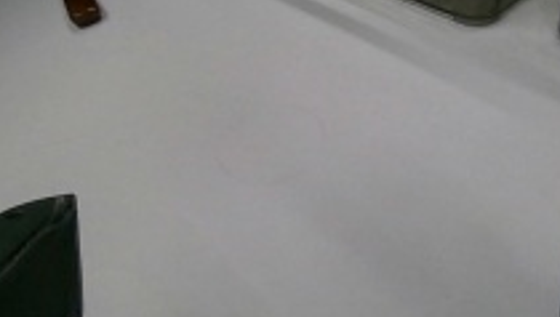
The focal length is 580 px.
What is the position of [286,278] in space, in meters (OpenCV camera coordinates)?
(0.002, 0.034, 0.165)

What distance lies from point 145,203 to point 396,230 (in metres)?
0.084

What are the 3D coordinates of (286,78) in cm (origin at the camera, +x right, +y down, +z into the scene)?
(0.2, -3.1, 22.8)

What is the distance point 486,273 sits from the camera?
0.506 ft

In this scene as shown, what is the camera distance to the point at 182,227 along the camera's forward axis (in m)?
0.185

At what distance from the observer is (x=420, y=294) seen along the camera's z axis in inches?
6.04

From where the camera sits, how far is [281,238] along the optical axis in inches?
6.89

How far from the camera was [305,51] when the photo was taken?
0.784 ft

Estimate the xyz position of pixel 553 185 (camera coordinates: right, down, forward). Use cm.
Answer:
(7.9, 0.8, 17.0)

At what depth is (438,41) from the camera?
0.227m

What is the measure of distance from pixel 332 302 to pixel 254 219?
39 millimetres

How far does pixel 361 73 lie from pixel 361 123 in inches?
1.10

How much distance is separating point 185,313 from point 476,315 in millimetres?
78

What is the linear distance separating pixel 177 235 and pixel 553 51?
0.481 feet

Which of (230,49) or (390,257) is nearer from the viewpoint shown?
(390,257)

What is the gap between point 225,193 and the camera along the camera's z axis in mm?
192

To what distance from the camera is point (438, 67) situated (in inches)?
8.50

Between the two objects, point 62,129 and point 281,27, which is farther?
point 281,27

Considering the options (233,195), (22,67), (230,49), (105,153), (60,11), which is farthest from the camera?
(60,11)

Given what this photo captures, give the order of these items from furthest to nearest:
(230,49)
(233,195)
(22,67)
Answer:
1. (22,67)
2. (230,49)
3. (233,195)

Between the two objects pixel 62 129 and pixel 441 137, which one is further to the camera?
pixel 62 129

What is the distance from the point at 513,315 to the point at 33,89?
215mm

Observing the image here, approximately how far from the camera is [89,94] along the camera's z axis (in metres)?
0.247
